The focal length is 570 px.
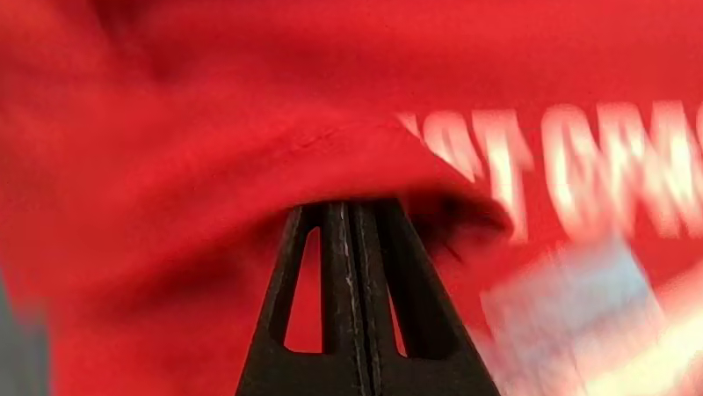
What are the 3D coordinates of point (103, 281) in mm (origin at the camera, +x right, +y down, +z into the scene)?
(-67, 22, 149)

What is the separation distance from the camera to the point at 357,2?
0.16 meters

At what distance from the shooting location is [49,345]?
15.6 centimetres

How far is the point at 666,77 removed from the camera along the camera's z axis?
17.2 centimetres

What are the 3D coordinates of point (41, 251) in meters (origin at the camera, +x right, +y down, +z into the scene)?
(-0.087, 0.015, 0.154)

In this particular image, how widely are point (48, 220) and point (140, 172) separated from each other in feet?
0.10

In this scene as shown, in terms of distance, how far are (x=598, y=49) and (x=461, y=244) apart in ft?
0.22

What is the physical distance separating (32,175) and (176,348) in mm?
63

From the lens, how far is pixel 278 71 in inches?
6.18

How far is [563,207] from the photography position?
0.552ft

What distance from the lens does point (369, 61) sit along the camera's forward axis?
159 millimetres

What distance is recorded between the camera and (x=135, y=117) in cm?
15.4

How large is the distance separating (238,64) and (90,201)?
5.5cm

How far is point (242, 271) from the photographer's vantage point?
0.15 m

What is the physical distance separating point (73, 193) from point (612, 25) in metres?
0.16

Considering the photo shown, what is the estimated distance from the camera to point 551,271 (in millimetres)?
168

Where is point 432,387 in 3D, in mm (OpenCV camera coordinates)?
(11, 26, 80)

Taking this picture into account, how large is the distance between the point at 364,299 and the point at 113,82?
10.4cm
